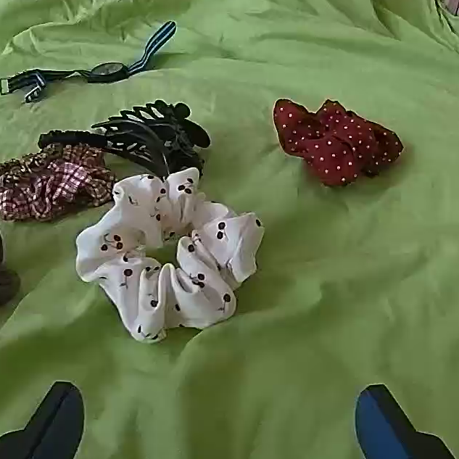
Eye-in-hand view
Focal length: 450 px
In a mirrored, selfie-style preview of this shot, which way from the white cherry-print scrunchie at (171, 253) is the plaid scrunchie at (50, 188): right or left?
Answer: right
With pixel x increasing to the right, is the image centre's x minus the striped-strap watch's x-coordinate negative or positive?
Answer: positive
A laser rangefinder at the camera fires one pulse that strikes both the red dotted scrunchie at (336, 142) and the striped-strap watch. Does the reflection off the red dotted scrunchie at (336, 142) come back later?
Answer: no
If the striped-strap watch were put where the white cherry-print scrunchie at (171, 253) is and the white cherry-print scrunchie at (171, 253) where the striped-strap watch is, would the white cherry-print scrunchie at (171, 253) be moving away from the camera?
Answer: yes
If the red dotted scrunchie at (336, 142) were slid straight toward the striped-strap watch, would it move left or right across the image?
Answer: left
